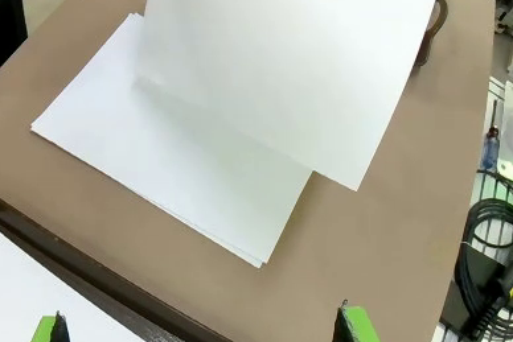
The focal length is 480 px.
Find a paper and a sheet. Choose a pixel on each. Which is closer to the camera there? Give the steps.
Paper: pixel (288, 52), depth ≈ 39.9 cm
Sheet: pixel (214, 178), depth ≈ 51.7 cm
Compare the depths: 39.9 < 51.7
Closer to the camera: paper
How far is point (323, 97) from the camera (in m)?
0.399
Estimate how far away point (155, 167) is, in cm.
51.5
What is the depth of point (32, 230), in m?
0.449
